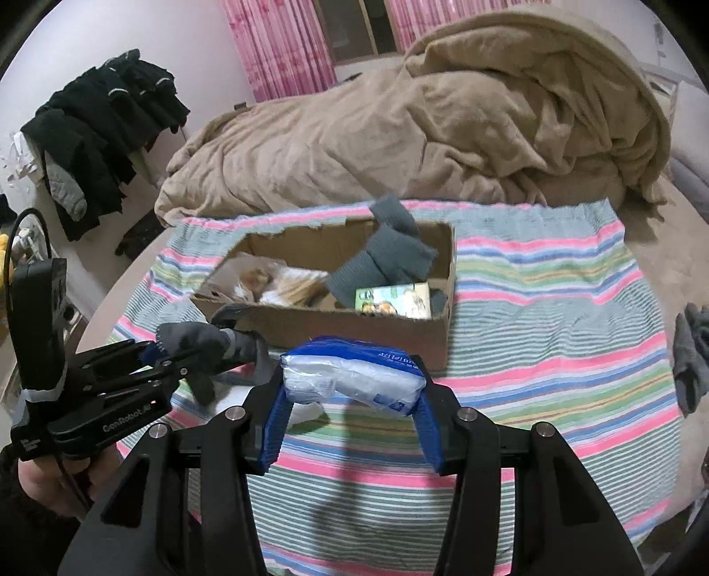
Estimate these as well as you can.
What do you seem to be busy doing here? I seem to be moving small household items into or out of an open box on a bed.
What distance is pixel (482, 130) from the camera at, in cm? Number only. 30.7
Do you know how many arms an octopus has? An octopus has eight arms.
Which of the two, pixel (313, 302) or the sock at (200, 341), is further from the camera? pixel (313, 302)
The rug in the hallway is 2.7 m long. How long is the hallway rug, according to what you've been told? The hallway rug is 2.7 m long.
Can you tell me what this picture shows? Two black grippers are working over a bed with a striped cover, where an open cardboard box holds grey knitted items and small packages, with a bunched-up beige blanket behind it.
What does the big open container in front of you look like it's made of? It looks like it's made of brown cardboard.
